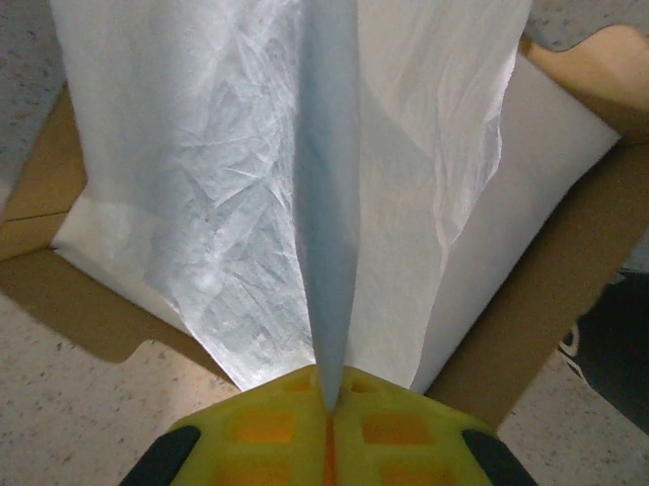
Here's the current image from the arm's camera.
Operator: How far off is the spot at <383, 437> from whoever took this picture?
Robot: 72 millimetres
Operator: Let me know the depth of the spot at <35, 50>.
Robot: 183 millimetres
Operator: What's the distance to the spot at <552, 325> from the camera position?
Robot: 174 millimetres
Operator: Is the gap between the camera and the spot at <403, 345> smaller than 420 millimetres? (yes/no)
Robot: yes
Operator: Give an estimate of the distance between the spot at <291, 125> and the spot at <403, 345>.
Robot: 120 millimetres
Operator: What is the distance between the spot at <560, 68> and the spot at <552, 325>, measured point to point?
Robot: 119 millimetres
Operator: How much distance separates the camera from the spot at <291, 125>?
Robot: 171 millimetres
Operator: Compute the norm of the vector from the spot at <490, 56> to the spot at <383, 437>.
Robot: 179 millimetres
